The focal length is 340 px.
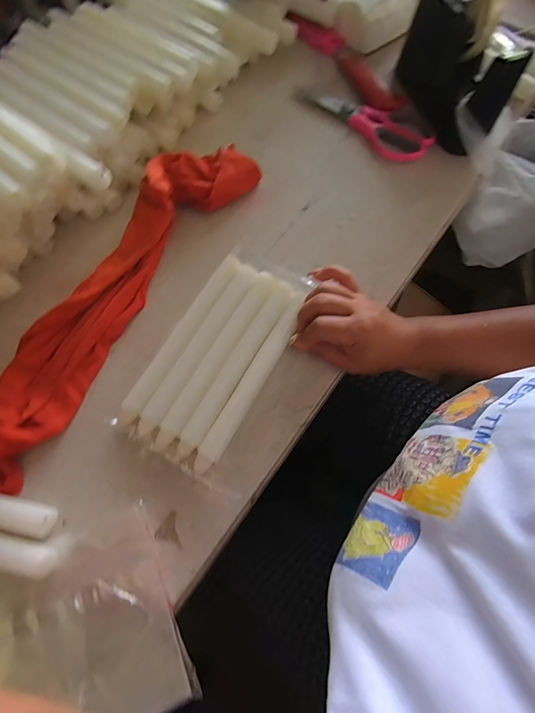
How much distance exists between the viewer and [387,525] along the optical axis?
24.9 cm

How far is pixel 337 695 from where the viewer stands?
0.19 meters

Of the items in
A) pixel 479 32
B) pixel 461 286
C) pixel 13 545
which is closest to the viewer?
pixel 13 545

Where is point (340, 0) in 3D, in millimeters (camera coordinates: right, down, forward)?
(102, -503, 473)

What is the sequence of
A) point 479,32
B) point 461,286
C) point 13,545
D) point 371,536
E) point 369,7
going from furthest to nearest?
point 461,286 → point 369,7 → point 479,32 → point 13,545 → point 371,536

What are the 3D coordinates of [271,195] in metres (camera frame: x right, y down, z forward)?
(0.005, -0.203, 0.423)

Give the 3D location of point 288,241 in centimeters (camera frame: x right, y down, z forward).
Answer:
(2.5, -13.7, 40.1)

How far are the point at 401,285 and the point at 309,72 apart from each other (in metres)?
0.36

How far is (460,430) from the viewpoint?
243mm

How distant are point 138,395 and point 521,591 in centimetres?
30.7

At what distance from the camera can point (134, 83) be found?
386 mm

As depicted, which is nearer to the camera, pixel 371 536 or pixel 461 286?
pixel 371 536

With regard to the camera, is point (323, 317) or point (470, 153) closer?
point (323, 317)

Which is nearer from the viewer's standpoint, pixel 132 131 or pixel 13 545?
pixel 13 545

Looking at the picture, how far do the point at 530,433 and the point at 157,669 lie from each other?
0.33 m

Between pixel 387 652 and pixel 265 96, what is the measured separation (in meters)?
0.62

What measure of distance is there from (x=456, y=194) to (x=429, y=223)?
5.7 centimetres

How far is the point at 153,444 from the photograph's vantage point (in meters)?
0.31

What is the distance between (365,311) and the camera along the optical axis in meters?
0.31

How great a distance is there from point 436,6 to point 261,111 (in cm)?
23.1

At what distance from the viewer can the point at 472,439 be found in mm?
230

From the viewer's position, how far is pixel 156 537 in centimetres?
29.9

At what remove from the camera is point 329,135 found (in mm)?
451
